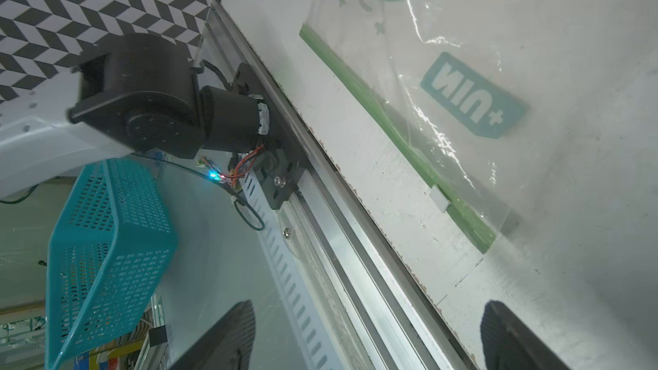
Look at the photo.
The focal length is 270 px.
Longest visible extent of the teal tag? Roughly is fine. ~0.06 m
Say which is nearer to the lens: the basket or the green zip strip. the green zip strip
